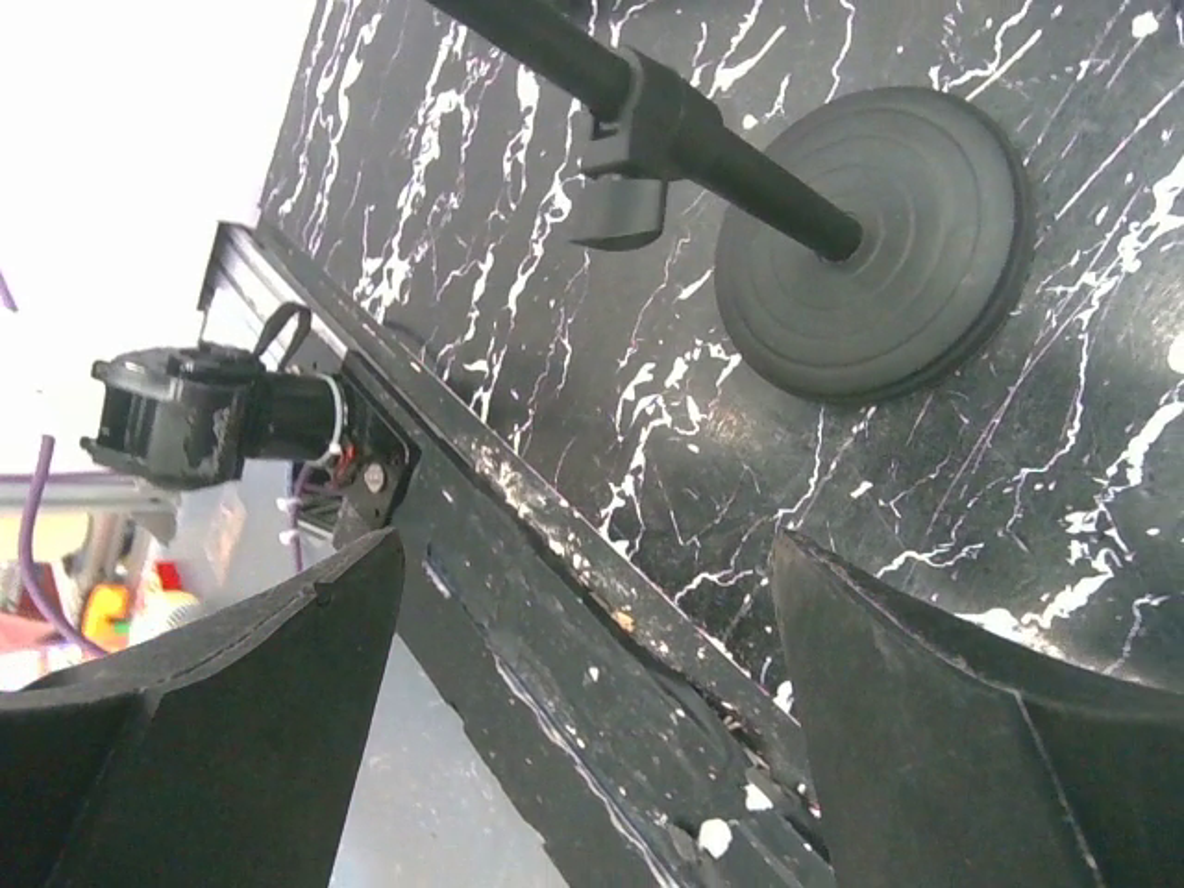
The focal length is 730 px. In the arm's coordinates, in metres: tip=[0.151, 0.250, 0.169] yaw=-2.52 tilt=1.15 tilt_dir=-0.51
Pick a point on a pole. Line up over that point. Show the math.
Pole: pixel (524, 28)
Where the gripper would land: (884, 541)
Error right in the picture ≈ 0.007 m (as if seen from straight overhead; perspective puts the point's pixel left of the landing spot)
Error up in the picture ≈ 0.099 m
Picture right, in the arm's axes = (cos(yaw), sin(yaw)) = (cos(-2.52), sin(-2.52)) = (-0.813, -0.582)
Picture up, in the arm's axes = (-sin(yaw), cos(yaw)) = (0.582, -0.813)
Move = error right × picture right + error up × picture up = 0.007 × (-0.813, -0.582) + 0.099 × (0.582, -0.813) = (0.052, -0.085) m
Goal = tip + move = (0.151, 0.250) + (0.052, -0.085) = (0.203, 0.165) m
Length of the move = √(0.052² + (-0.085)²) = 0.100 m
Lined up before moving (within 0.02 m)? 0.100 ≥ 0.02, so no
